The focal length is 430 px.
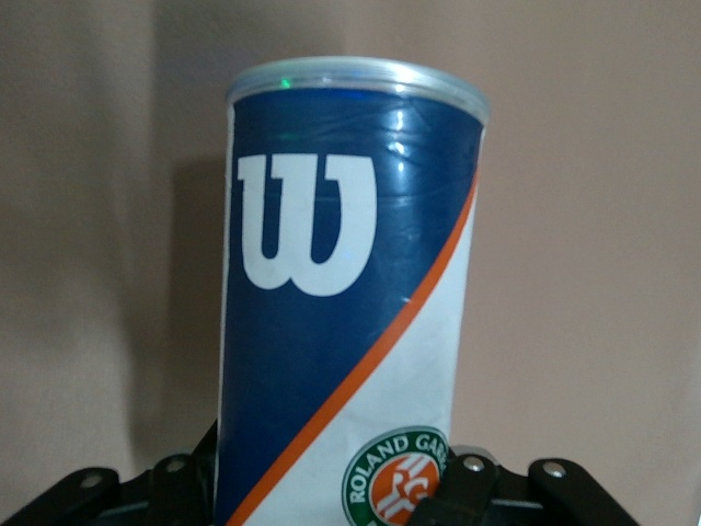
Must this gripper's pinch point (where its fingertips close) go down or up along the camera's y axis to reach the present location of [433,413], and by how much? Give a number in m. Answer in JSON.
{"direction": "up", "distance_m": 0.023}

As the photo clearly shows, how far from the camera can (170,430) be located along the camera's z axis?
0.18 meters

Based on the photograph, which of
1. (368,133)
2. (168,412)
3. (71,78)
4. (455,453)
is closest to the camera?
(368,133)

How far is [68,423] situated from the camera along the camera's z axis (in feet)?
0.55

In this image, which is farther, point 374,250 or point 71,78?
point 71,78

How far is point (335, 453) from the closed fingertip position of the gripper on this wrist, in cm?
6.9

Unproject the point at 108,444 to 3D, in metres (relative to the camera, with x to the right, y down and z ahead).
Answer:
(-0.102, 0.075, 0.175)

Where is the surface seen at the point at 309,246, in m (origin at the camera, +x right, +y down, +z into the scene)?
(-0.010, -0.004, 0.095)

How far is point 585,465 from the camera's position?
13.08 inches

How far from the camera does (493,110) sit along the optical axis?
20.4 centimetres

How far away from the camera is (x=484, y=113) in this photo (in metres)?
0.11

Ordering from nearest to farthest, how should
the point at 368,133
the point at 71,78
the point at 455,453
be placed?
1. the point at 368,133
2. the point at 455,453
3. the point at 71,78

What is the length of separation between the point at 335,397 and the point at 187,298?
4.04 inches

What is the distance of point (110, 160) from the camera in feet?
0.50

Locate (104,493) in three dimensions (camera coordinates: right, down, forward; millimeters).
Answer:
(-60, 55, 101)

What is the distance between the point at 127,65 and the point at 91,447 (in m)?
0.15

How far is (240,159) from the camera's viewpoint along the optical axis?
0.10m

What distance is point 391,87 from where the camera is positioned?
0.299 ft

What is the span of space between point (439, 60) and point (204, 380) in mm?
177

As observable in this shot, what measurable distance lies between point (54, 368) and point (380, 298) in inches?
5.52

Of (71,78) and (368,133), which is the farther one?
(71,78)

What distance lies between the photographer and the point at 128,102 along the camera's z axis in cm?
15.1

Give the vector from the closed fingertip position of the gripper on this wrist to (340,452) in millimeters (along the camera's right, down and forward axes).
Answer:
(8, -17, -67)

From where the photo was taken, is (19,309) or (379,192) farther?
(19,309)

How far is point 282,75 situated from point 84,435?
0.16 m

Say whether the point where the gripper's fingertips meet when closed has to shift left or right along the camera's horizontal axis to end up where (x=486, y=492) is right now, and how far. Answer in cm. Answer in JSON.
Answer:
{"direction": "right", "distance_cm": 4.3}

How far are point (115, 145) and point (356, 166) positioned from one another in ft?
0.35
